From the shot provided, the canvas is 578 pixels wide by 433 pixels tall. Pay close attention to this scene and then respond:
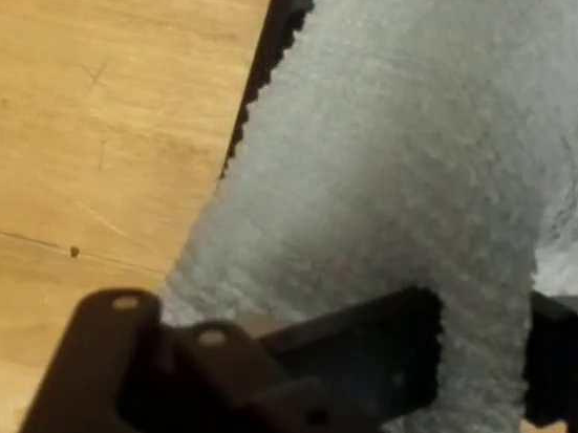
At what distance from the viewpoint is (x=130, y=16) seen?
0.330 metres

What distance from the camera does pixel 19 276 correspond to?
0.397 meters

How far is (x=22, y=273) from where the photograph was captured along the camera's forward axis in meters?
0.396

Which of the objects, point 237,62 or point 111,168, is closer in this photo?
point 237,62

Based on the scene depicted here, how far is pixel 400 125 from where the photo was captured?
13.6 cm

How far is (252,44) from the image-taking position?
32.9 centimetres

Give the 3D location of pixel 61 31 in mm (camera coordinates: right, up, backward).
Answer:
(-101, 82, -337)

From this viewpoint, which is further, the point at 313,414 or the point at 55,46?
the point at 55,46

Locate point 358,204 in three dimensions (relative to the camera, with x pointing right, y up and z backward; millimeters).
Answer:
(12, 2, -138)

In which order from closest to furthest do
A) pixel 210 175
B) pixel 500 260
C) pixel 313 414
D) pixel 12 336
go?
pixel 313 414, pixel 500 260, pixel 210 175, pixel 12 336

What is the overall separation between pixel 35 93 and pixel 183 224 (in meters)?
0.092

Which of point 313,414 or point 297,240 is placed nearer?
point 313,414

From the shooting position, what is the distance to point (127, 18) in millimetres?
331

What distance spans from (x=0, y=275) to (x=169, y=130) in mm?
126

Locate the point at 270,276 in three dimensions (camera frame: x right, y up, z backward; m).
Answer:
(-0.004, -0.011, -0.142)

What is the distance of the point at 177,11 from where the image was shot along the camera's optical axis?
1.073 ft

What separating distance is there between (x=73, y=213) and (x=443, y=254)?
0.277 m

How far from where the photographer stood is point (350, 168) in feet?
0.455

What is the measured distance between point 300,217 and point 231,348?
0.032 meters

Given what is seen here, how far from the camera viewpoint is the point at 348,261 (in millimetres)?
139

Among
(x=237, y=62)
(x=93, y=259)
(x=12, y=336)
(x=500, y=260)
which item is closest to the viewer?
(x=500, y=260)

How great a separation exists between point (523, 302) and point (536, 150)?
2.6 cm
